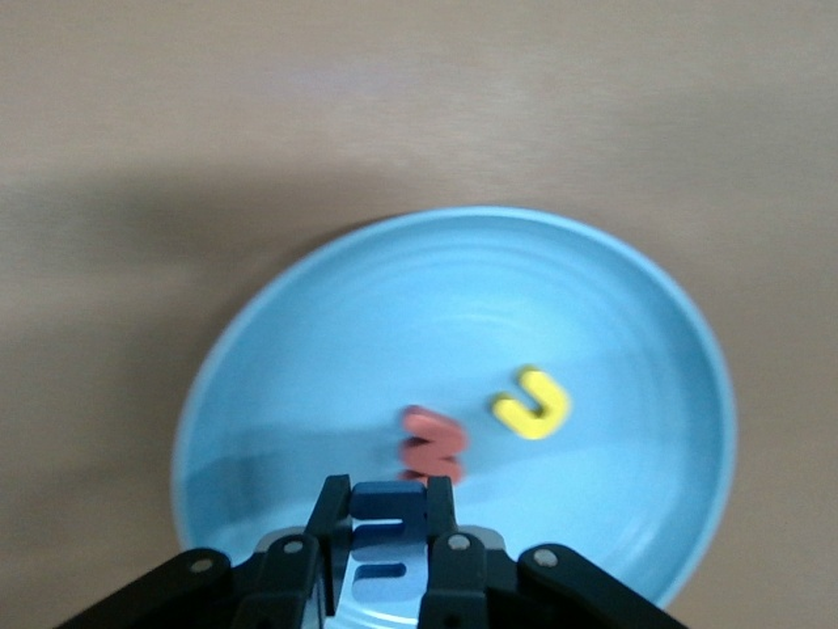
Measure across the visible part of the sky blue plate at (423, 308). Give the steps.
Actual size ≈ 18.2 cm
Edges: (201, 367), (733, 421)
Size in the image = √((733 - 201)² + (421 - 367)²) = 535 px
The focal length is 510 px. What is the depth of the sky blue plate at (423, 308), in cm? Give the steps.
Depth = focal length · actual size / size in the image = 510 · 18.2 / 535 = 17.3 cm
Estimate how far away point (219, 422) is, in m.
0.167
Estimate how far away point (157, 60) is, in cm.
15.3
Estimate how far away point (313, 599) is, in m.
0.102
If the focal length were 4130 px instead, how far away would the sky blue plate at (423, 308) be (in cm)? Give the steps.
Depth = focal length · actual size / size in the image = 4130 · 18.2 / 535 = 140.5 cm
